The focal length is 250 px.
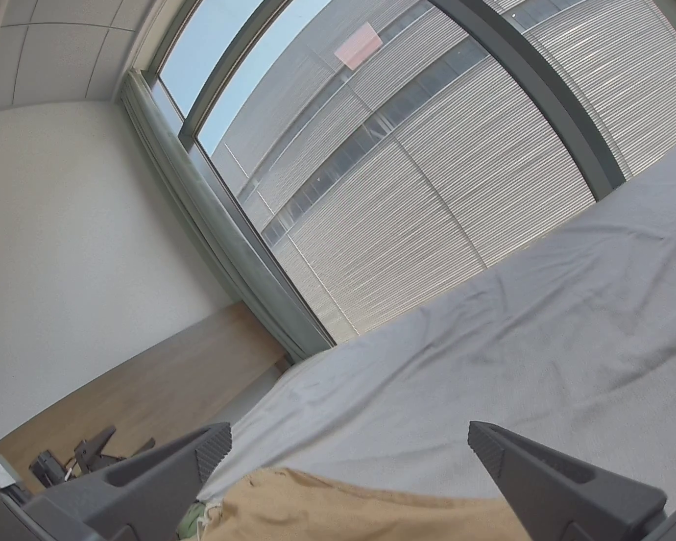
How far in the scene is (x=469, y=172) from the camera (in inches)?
34.54

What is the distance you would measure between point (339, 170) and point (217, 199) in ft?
2.232

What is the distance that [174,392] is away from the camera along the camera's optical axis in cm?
85.7

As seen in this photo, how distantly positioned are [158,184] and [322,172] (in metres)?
1.147

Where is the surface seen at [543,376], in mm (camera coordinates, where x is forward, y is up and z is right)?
(230, -120, 246)

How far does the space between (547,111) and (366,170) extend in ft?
2.436

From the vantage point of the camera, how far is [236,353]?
1.153 meters

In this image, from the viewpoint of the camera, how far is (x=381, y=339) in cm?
81.9

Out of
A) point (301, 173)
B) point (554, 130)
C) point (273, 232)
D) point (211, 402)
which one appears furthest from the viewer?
point (273, 232)

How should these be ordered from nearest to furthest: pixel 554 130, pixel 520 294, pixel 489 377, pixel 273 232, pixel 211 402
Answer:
pixel 489 377 → pixel 520 294 → pixel 554 130 → pixel 211 402 → pixel 273 232

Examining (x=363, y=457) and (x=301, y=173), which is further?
(x=301, y=173)

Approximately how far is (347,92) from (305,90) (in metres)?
0.226

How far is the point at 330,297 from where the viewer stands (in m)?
1.283

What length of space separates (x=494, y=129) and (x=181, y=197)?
157.8cm

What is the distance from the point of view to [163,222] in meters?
1.361

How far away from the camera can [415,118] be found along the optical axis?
919 millimetres

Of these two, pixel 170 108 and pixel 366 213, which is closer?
pixel 366 213

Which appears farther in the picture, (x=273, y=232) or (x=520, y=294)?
(x=273, y=232)

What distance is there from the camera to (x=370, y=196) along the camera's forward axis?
1085 millimetres

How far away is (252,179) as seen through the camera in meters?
1.373

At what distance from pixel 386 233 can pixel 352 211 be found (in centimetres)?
18.7

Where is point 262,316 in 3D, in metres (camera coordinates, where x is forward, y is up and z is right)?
(1.303, -0.237, -0.400)

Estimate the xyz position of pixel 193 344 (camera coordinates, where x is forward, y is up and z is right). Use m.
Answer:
(1.040, -0.325, -0.664)
